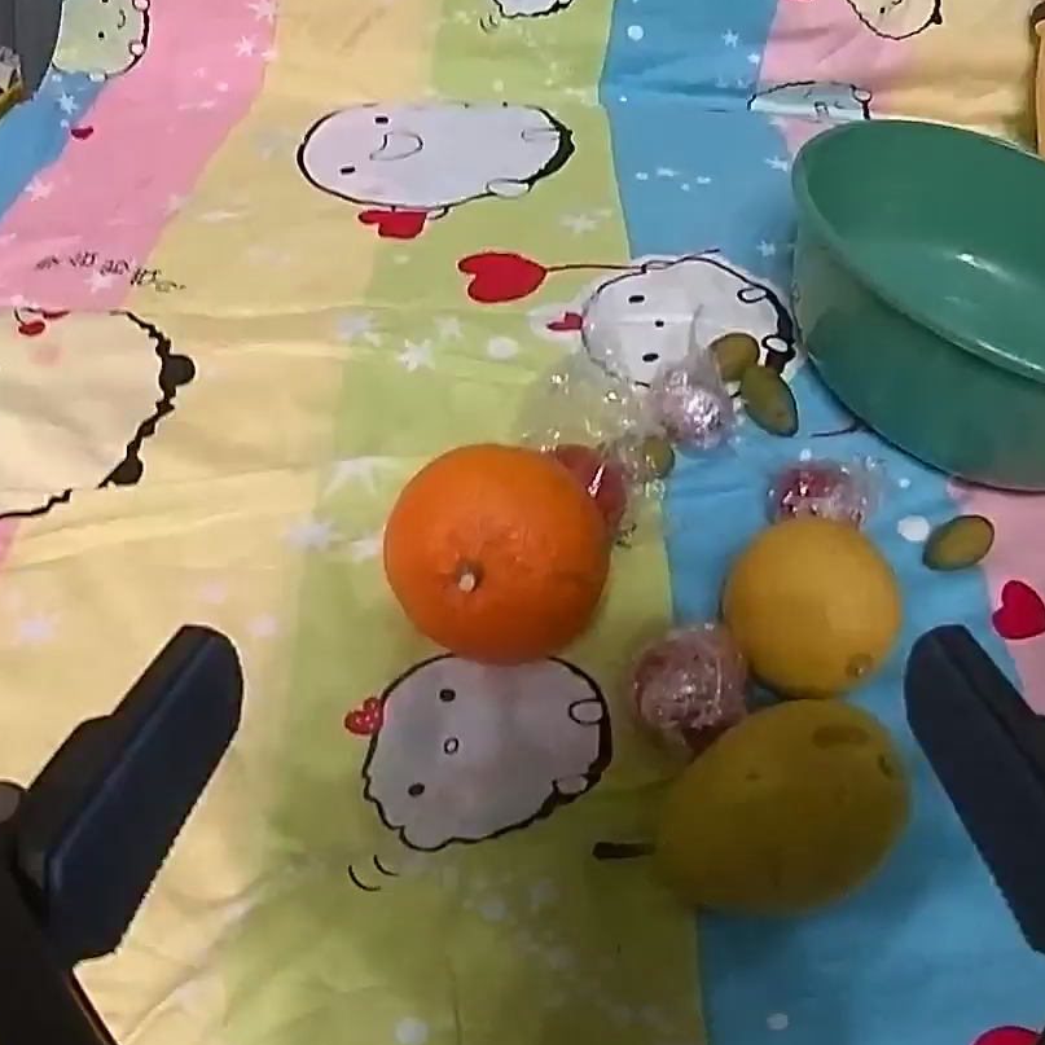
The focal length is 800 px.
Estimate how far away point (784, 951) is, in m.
0.17
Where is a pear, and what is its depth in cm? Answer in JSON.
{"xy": [785, 811], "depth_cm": 15.8}
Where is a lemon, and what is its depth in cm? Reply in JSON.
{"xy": [811, 604], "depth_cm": 20.6}
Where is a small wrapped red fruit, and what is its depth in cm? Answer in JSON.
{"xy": [692, 681], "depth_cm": 20.7}
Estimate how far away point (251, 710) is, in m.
0.21
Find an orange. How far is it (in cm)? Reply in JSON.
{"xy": [497, 552], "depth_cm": 20.9}
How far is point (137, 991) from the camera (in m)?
0.14
